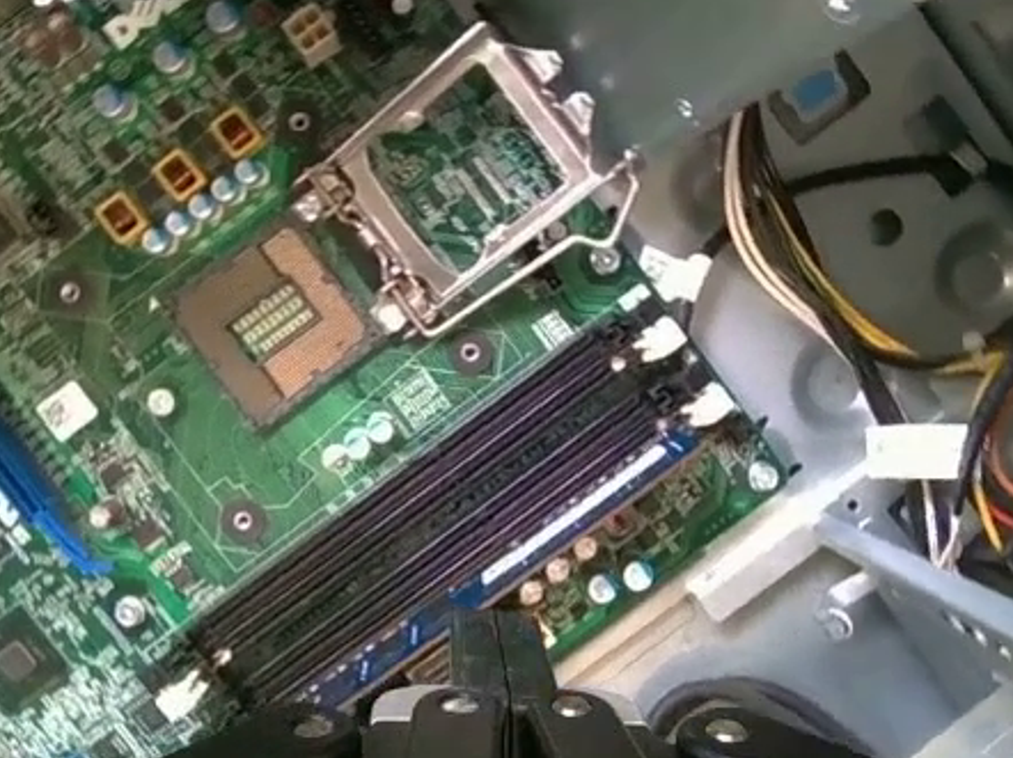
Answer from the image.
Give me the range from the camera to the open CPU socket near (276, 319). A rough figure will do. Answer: 24 cm
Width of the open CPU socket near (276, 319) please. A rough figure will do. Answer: 4 cm
